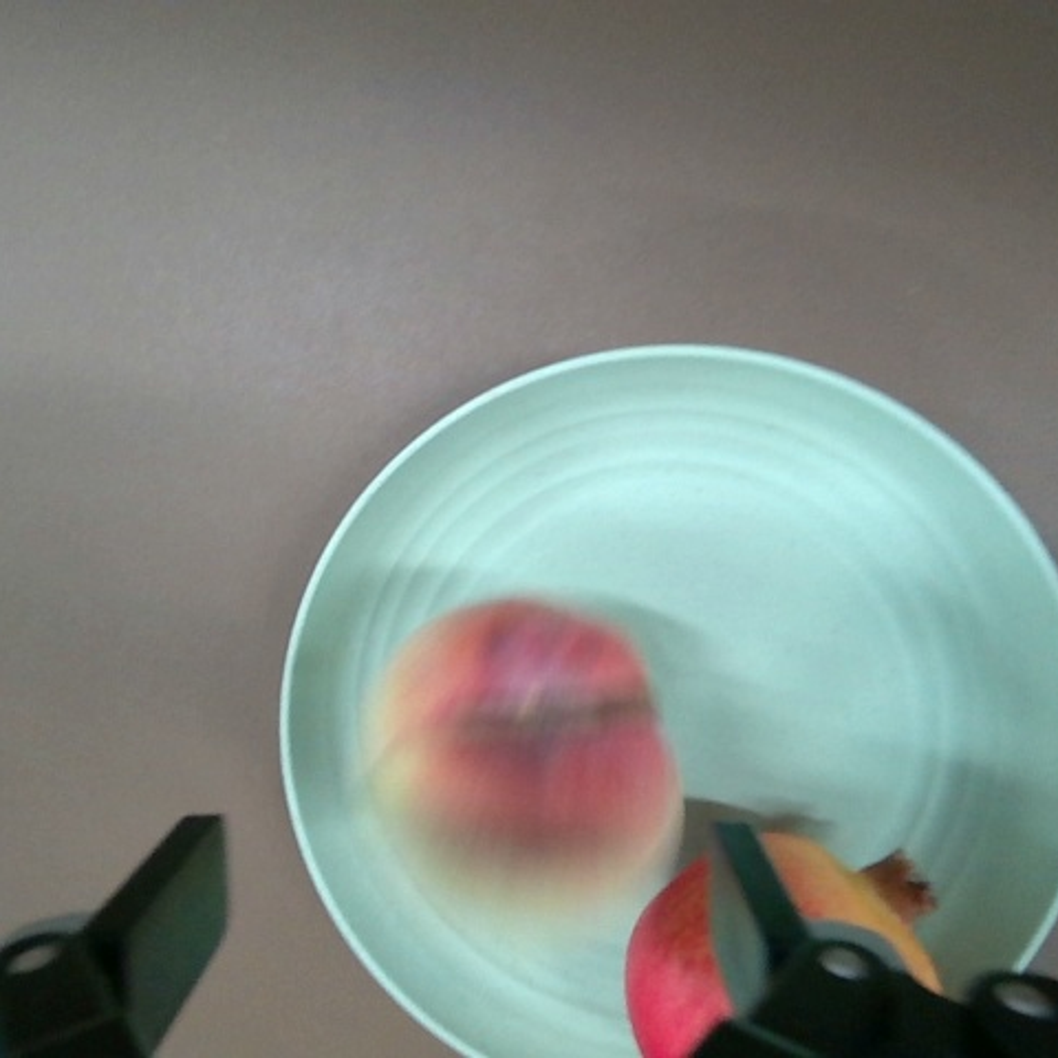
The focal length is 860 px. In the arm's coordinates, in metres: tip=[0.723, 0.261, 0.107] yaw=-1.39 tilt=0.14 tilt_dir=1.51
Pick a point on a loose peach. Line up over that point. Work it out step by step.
Loose peach: pixel (523, 752)
Spot straight below the gripper: (527, 721)
Error right in the picture ≈ 0.000 m
Error up in the picture ≈ -0.008 m
Picture right, in the arm's axes = (cos(yaw), sin(yaw)) = (cos(-1.39), sin(-1.39)) = (0.180, -0.984)
Picture up, in the arm's axes = (-sin(yaw), cos(yaw)) = (0.984, 0.180)
Move = error right × picture right + error up × picture up = 0.000 × (0.180, -0.984) + (-0.008) × (0.984, 0.180) = (-0.008, -0.001) m
New position = tip + move = (0.723, 0.261) + (-0.008, -0.001) = (0.715, 0.260) m
Distance to move = √((-0.008)² + (-0.001)²) = 0.008 m
Lined up already (within 0.02 m)? 0.008 < 0.02, so yes
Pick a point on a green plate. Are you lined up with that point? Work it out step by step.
Green plate: pixel (880, 554)
Spot straight below the gripper: (527, 721)
Error right in the picture ≈ 0.102 m
Error up in the picture ≈ 0.044 m
Picture right, in the arm's axes = (cos(yaw), sin(yaw)) = (cos(-1.39), sin(-1.39)) = (0.180, -0.984)
Picture up, in the arm's axes = (-sin(yaw), cos(yaw)) = (0.984, 0.180)
Move = error right × picture right + error up × picture up = 0.102 × (0.180, -0.984) + 0.044 × (0.984, 0.180) = (0.062, -0.092) m
New position = tip + move = (0.723, 0.261) + (0.062, -0.092) = (0.785, 0.169) m
Distance to move = √(0.062² + (-0.092)²) = 0.111 m
Lined up (within 0.02 m)? 0.111 ≥ 0.02, so no
